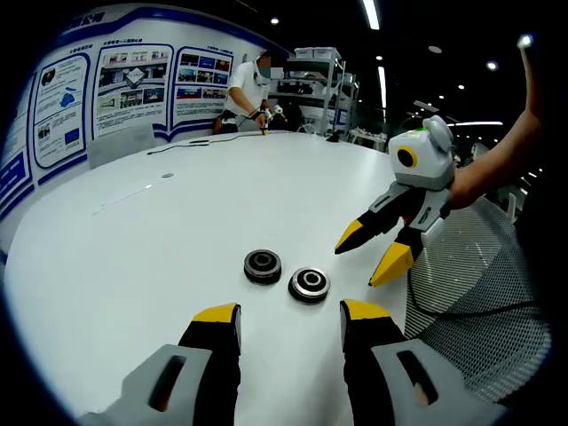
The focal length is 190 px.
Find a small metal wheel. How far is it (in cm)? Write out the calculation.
Location: (263, 265)
Opposite edges: (244, 267), (280, 267)
Apparent size = 280 - 244 = 36 px
Actual size ≈ 4.0 cm
Distance = focal length × actual size / apparent size = 190 × 4.0 / 36 = 21.1 cm
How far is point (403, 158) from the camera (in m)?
0.176
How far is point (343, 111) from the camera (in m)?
3.216
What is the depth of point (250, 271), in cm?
19.4
